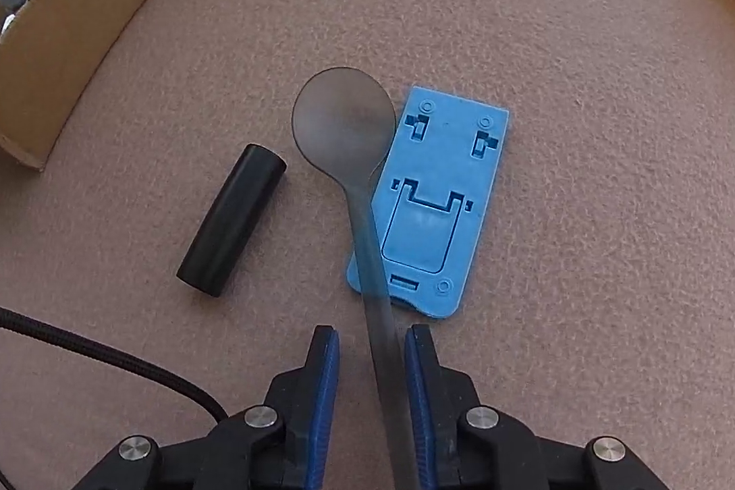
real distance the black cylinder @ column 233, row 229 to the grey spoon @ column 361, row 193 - 4.4 cm.
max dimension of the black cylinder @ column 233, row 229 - 5.2 cm.
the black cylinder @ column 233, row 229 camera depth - 12.9 cm.
